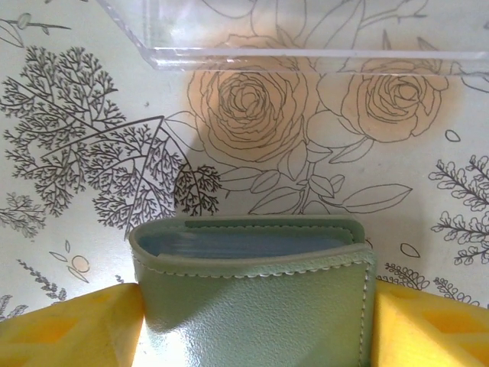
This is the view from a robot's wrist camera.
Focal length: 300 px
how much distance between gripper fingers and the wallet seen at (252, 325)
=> The wallet seen at (252, 325) is 1.5 centimetres away.
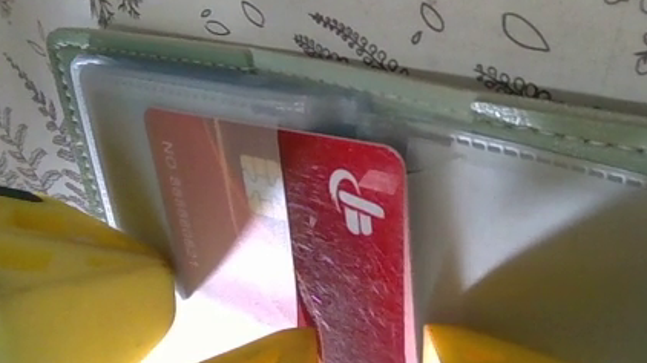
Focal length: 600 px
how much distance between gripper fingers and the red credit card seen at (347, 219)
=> The red credit card seen at (347, 219) is 2.2 centimetres away.
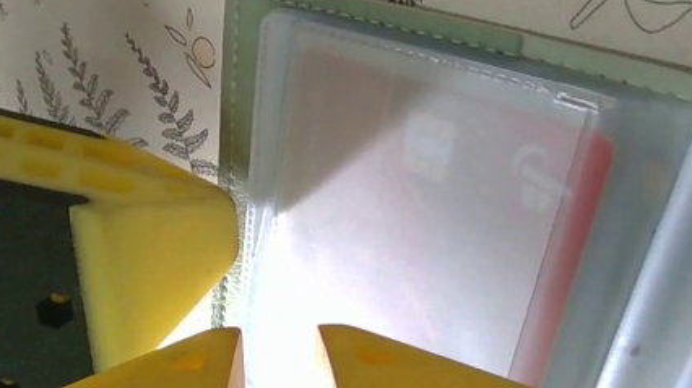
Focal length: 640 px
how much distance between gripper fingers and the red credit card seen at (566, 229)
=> The red credit card seen at (566, 229) is 4.6 centimetres away.
